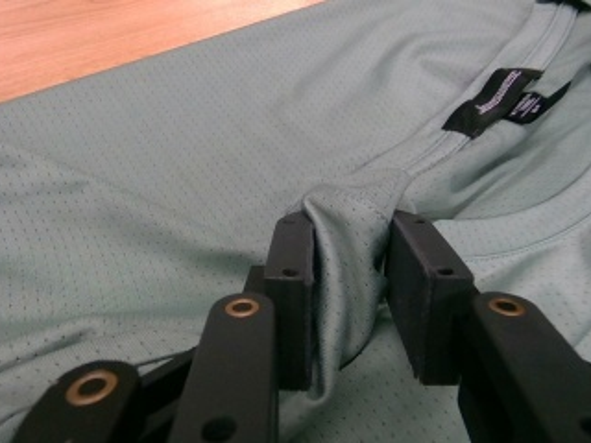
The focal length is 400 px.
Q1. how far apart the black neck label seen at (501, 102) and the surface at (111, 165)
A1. 14.8 cm

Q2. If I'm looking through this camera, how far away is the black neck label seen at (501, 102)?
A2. 15.9 cm

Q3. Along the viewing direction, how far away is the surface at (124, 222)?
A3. 10.8 cm

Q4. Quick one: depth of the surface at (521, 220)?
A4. 12.9 cm

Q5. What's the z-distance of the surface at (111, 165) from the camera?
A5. 13.2 cm

